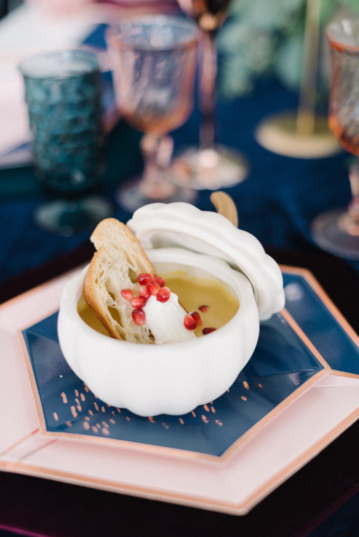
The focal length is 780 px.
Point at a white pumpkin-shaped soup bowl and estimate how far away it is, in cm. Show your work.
Location: (194, 356)
Opposite edges: (104, 401), (249, 233)
Size in pixels = sqrt((249 - 104)^2 + (401 - 233)^2) = 222 px
Physical size: about 12.2 cm
Distance = focal length * physical size / size in pixels = 780 * 12.2 / 222 = 42.9 cm
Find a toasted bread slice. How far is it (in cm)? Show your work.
Location: (115, 278)
Opposite edges: (110, 218), (122, 339)
Size in pixels = sqrt((122 - 110)^2 + (339 - 218)^2) = 122 px
Physical size: about 7.2 cm
Distance = focal length * physical size / size in pixels = 780 * 7.2 / 122 = 46.0 cm
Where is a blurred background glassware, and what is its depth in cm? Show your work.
Location: (153, 96)
Opposite edges: (153, 201), (154, 16)
Size in pixels = sqrt((154 - 153)^2 + (201 - 16)^2) = 185 px
Physical size: about 16.8 cm
Distance = focal length * physical size / size in pixels = 780 * 16.8 / 185 = 70.8 cm
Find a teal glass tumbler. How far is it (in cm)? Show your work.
Location: (67, 138)
Opposite edges: (59, 51), (73, 233)
Size in pixels = sqrt((73 - 59)^2 + (233 - 51)^2) = 183 px
Physical size: about 15.1 cm
Distance = focal length * physical size / size in pixels = 780 * 15.1 / 183 = 64.4 cm
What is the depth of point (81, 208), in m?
0.717
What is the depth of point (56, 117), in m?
0.622
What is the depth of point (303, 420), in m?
0.424
